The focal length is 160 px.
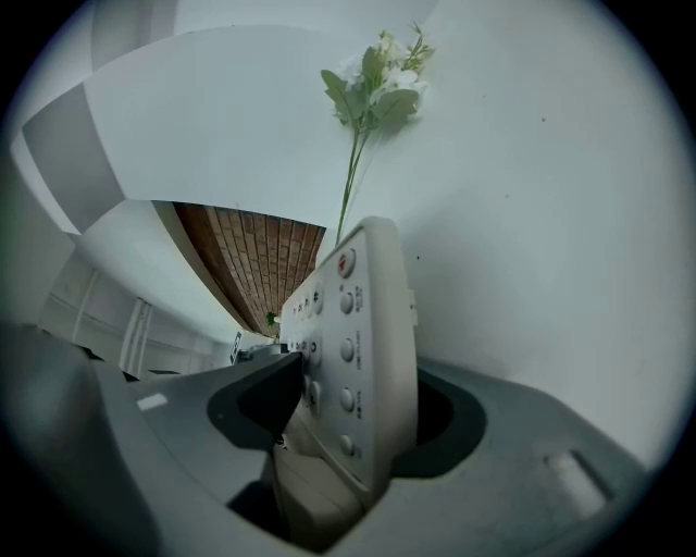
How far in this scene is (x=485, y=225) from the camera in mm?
72

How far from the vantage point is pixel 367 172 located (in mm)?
236

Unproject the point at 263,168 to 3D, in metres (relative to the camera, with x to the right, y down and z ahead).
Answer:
(-0.171, -0.219, 0.277)

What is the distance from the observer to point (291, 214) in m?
0.393

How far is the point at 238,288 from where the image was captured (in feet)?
3.665

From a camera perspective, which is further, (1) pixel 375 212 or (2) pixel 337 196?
(2) pixel 337 196

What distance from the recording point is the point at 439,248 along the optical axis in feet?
0.334

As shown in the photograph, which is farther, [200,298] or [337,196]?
[200,298]

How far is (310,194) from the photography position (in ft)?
1.136

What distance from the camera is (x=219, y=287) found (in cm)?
102.1

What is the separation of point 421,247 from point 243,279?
3.860ft

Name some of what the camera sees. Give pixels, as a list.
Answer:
- green flower sprig [375, 77]

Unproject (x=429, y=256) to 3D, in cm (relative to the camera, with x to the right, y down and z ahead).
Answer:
(5.8, -1.4, 11.0)

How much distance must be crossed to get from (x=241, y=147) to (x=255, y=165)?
0.045 meters

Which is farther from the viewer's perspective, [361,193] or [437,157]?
[361,193]

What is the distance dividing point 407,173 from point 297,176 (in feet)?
0.839

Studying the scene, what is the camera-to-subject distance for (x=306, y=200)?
361 millimetres

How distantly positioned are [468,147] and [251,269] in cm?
107.0
